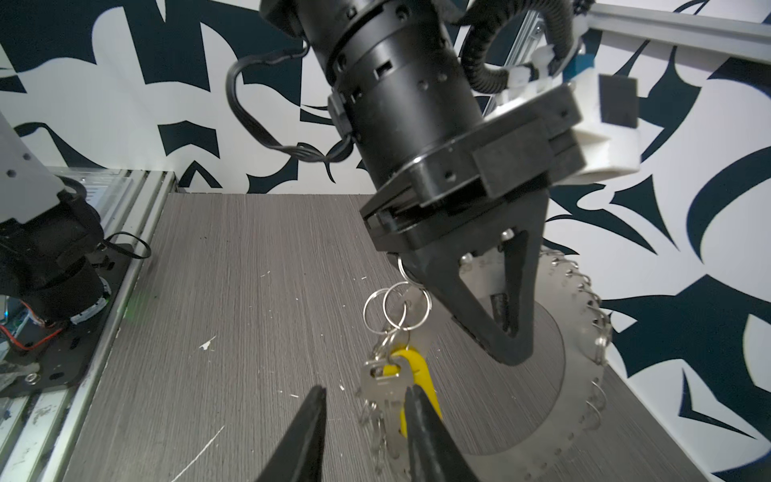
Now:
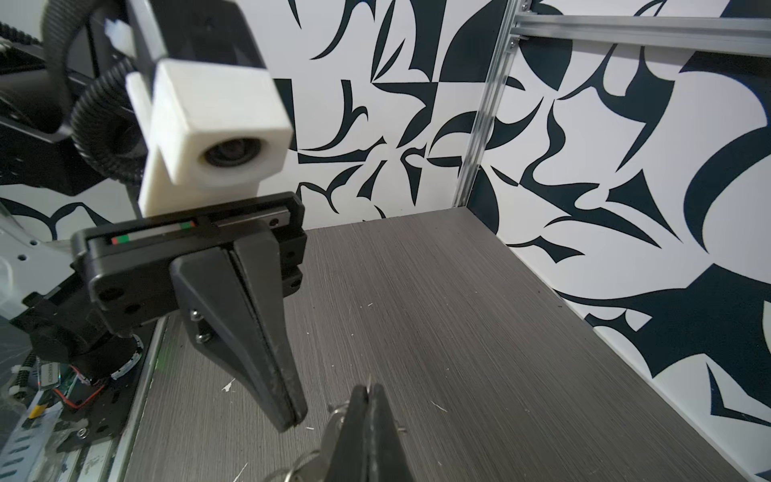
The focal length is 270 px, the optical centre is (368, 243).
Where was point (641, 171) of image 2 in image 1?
[650, 177]
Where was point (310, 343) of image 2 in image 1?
[298, 309]
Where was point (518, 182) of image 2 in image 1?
hidden
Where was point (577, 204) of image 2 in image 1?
[580, 203]
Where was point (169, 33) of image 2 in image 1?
moved
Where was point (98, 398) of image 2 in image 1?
[54, 342]
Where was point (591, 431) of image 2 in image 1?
[571, 422]
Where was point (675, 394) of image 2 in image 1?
[647, 394]
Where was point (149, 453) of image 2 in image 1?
[112, 407]
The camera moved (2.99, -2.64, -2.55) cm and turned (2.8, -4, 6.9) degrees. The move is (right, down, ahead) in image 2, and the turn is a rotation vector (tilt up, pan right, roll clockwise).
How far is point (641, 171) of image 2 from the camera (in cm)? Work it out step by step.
In image 1: (650, 177)
Lens distortion: small
Corrected for the turn = (650, 177) rotated by (-2.8, 4, -6.9) degrees = (678, 150)
Disparity in x = 678 - 641 = 37 px
Pixels from centre = 678 - 368 = 310 px
Depth = (focal length * move right - pixels from centre * move ahead) / disparity = (270 * 2.99 - 310 * (-2.55)) / 37 = (807.3 - (-790.5)) / 37 = 1597.8 / 37 = 43.2 cm
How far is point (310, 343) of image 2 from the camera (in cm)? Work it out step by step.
In image 1: (298, 309)
Lens distortion: small
Corrected for the turn = (298, 309) rotated by (-2.8, 4, -6.9) degrees = (326, 329)
Disparity in x = 326 - 310 = 16 px
Pixels from centre = 326 - 368 = -42 px
Depth = (focal length * move right - pixels from centre * move ahead) / disparity = (270 * 2.99 - (-42) * (-2.55)) / 16 = (807.3 - 107.1) / 16 = 700.2 / 16 = 43.8 cm
